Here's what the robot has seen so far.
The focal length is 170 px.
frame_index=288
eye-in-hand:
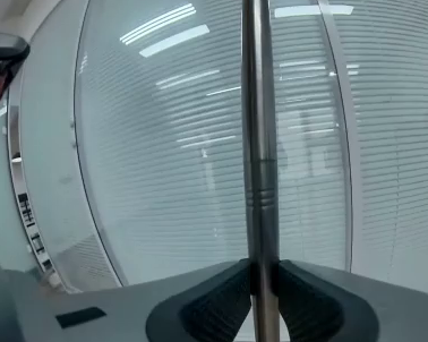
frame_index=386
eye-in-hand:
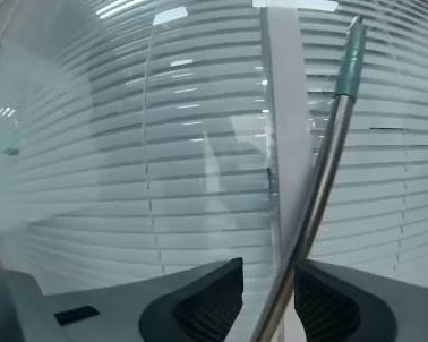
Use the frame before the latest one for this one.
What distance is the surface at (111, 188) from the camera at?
27.4 inches.
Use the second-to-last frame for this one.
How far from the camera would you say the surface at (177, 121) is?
21.2 inches.
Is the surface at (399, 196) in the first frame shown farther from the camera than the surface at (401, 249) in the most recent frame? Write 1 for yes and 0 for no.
1
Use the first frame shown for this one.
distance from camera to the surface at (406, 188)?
11.7 inches.
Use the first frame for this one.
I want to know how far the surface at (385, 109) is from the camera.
11.8 inches.
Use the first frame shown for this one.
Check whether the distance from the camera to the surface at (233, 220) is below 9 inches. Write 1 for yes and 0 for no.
0
